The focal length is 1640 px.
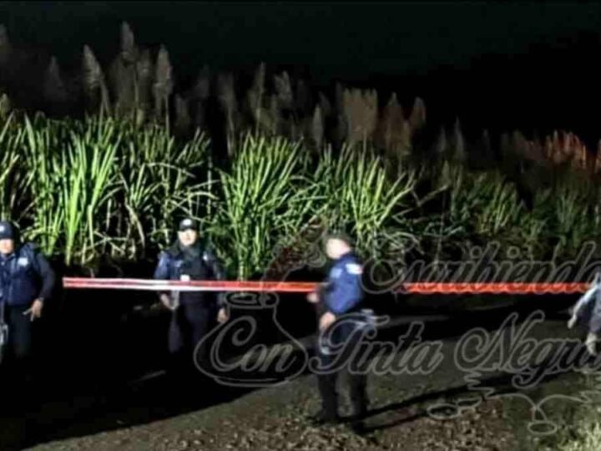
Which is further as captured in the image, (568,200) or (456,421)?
(568,200)

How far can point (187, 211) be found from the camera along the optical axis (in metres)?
13.7

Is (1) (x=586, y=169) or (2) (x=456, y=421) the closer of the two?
(2) (x=456, y=421)

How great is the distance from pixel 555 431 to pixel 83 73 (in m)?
6.32

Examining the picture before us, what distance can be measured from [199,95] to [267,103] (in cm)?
69

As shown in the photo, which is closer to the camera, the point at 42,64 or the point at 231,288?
the point at 231,288

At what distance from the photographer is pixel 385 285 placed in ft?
46.3

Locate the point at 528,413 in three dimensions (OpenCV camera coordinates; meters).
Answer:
(1.51, 1.24, 10.84)

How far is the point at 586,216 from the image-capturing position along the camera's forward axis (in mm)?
15430

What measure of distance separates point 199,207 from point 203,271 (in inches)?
88.1

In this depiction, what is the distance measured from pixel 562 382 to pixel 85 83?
530 cm

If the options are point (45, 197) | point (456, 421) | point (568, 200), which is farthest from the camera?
point (568, 200)

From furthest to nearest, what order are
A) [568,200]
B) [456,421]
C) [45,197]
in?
[568,200] > [45,197] > [456,421]

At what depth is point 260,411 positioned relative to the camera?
10867 millimetres

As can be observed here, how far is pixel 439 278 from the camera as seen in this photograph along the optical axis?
14.4 meters

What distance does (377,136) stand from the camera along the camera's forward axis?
15500 mm

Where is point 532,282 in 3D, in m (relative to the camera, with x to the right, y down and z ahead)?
(2.10, 0.52, 14.82)

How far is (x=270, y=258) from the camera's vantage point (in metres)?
13.9

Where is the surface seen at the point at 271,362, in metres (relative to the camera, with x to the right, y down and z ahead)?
(-0.22, 1.02, 12.27)

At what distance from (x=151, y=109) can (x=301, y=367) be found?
138 inches

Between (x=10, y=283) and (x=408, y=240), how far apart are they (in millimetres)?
4327

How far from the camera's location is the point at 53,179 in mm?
13062

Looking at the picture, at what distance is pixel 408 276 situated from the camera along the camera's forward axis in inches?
565
